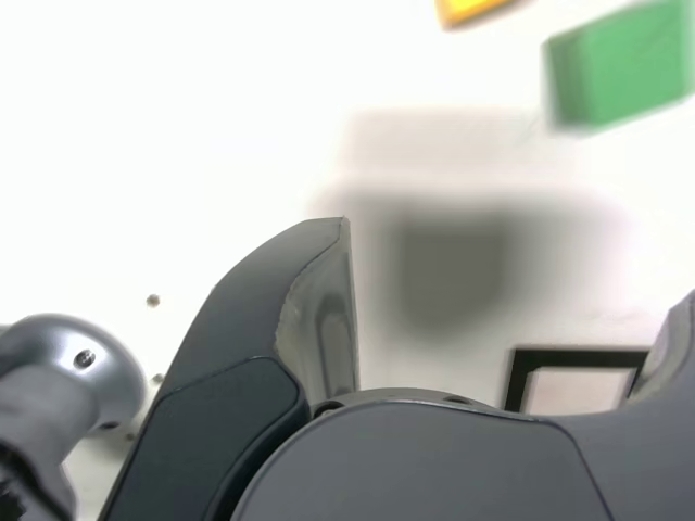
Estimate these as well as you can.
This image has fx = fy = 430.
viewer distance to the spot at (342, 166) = 22.8 centimetres
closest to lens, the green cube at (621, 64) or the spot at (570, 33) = the green cube at (621, 64)
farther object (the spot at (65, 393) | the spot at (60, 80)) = the spot at (65, 393)
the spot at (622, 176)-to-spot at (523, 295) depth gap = 3.4 centimetres
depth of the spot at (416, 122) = 21.5 centimetres
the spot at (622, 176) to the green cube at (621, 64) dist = 7.4 centimetres
